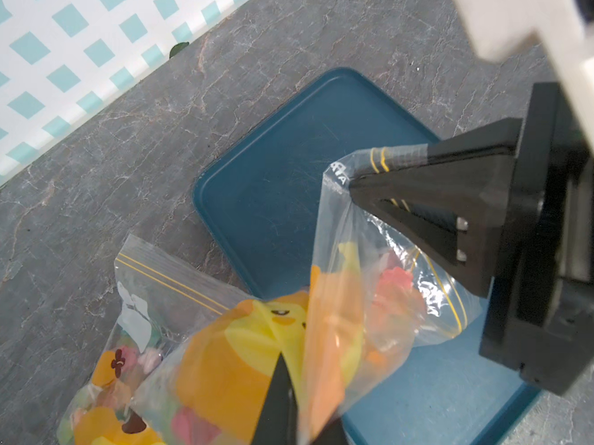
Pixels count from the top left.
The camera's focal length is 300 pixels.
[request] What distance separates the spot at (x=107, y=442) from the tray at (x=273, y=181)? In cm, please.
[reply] 28.0 cm.
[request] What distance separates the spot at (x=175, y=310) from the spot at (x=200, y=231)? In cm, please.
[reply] 10.5 cm.
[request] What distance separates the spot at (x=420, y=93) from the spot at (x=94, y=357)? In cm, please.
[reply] 49.0 cm.
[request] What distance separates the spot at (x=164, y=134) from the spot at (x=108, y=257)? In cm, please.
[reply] 17.0 cm.
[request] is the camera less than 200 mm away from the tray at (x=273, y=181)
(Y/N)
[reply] N.
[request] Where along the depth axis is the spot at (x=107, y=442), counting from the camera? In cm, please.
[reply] 27.2 cm.
